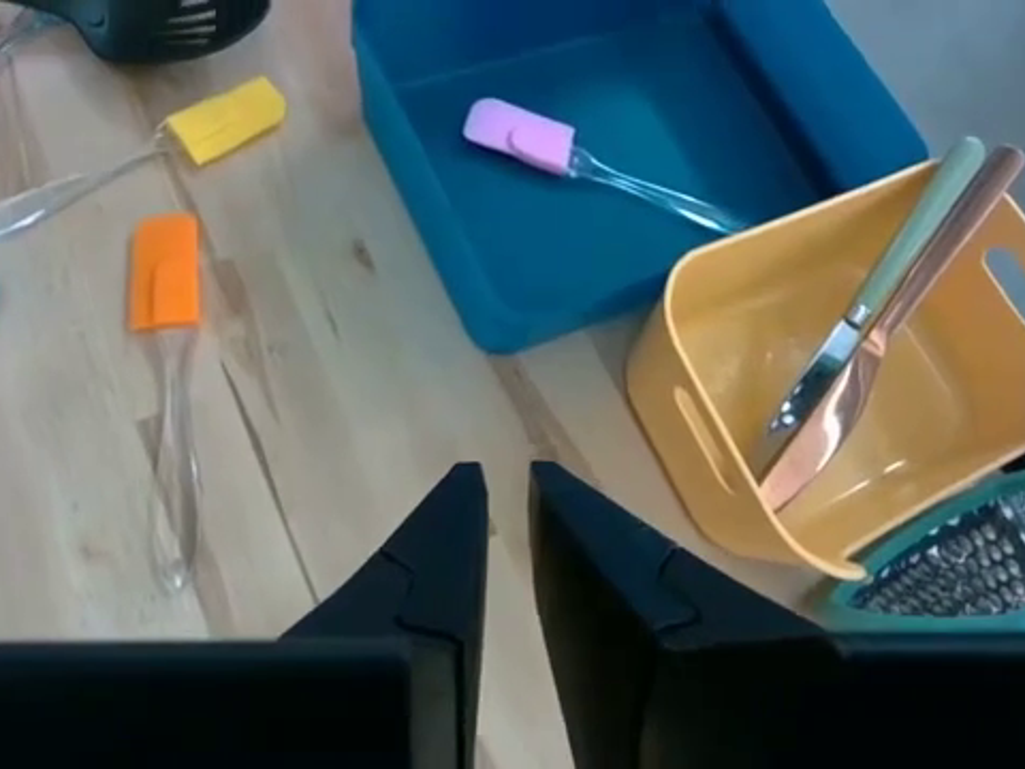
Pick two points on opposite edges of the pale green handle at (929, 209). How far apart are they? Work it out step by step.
Physical size ≈ 10.2 cm
Opposite edges: (852, 319), (979, 139)
Apparent size = √((979 - 852)² + (319 - 139)²) = 220 px
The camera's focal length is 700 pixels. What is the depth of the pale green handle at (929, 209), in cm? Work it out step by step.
Distance from the camera = focal length × physical size / apparent size = 700 × 10.2 / 220 = 32.5 cm
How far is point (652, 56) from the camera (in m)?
0.428
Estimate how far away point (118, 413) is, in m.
0.310
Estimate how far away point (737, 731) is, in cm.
4.8
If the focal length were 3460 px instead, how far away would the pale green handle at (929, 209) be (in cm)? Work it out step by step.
Distance from the camera = focal length × physical size / apparent size = 3460 × 10.2 / 220 = 160.4 cm
